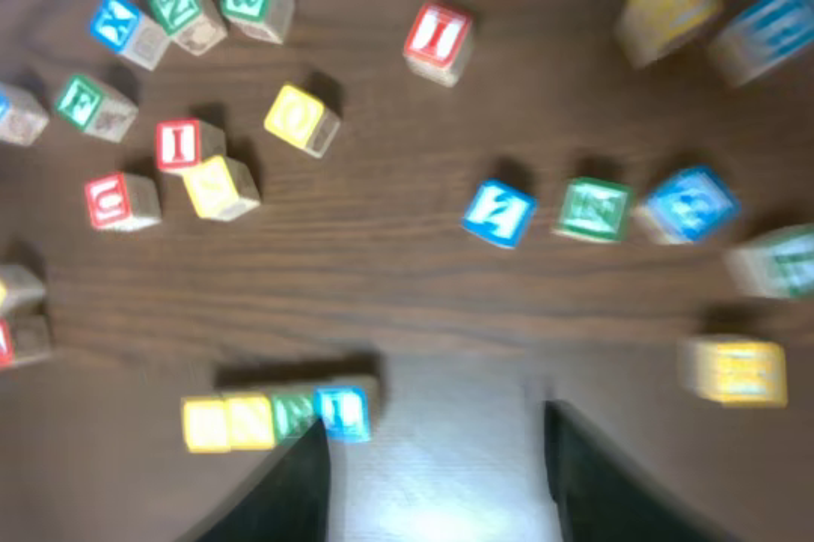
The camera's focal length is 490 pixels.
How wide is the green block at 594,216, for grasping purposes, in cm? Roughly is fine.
~3 centimeters

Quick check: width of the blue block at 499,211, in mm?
~33 millimeters

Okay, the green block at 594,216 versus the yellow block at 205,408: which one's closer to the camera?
the green block

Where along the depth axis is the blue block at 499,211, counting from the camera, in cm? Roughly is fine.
~27 centimeters

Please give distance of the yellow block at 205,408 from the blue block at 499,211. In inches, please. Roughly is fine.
~9 inches

